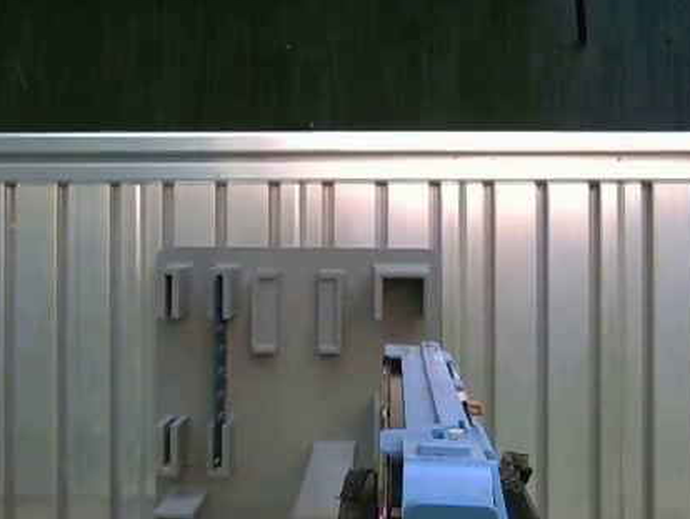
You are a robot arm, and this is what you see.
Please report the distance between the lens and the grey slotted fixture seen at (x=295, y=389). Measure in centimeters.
48.9 centimeters

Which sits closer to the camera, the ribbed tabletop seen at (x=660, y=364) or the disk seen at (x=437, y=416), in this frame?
The disk

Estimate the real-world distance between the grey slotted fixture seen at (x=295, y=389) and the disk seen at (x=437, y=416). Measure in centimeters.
32.6 centimeters

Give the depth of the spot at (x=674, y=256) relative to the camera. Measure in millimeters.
477 millimeters

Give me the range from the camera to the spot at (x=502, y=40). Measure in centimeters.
126.7 centimeters

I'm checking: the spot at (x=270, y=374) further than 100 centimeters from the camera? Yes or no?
No

